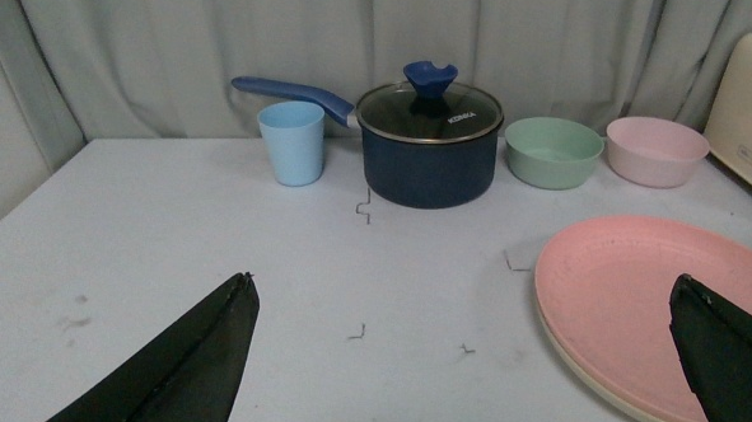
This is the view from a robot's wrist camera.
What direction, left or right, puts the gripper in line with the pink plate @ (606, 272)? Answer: right
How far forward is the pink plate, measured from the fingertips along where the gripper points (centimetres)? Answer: roughly 27.7 centimeters
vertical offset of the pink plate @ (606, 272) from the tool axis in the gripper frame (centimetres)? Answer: 24.3 centimeters down
